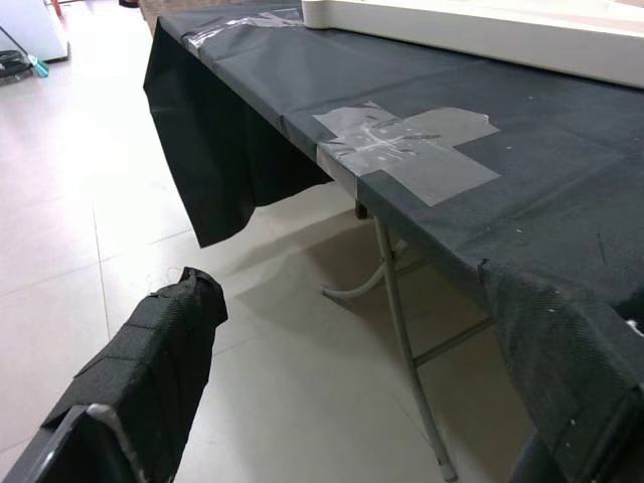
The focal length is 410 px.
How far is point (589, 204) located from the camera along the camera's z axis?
211 millimetres

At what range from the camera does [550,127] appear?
289 mm

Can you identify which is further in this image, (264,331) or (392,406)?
(264,331)

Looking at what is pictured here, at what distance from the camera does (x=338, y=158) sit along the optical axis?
0.277m

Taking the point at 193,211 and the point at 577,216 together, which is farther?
the point at 193,211

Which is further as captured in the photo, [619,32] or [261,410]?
[261,410]

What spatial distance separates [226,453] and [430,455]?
39.0 cm

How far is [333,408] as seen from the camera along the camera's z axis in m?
0.847

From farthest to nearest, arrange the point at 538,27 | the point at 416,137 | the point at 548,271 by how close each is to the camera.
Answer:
1. the point at 538,27
2. the point at 416,137
3. the point at 548,271

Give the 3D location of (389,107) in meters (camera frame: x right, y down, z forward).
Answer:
(0.046, -0.111, 0.340)

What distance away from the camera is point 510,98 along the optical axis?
34.0 cm

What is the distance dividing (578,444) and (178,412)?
7.0cm

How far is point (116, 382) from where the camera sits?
6.3cm

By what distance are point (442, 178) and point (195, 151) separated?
738mm

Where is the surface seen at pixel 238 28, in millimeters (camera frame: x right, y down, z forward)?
(-142, -315, 606)

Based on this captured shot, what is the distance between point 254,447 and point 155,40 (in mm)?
786

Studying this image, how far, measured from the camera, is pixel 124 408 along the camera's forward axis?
0.201 feet

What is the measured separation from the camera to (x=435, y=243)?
0.674ft

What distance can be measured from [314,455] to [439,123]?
69.8 cm

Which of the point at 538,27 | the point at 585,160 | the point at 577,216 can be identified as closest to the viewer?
the point at 577,216

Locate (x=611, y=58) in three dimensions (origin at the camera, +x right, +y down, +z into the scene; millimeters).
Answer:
(229, -151, 343)

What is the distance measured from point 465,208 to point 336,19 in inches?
17.95

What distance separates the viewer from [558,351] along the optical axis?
74 mm
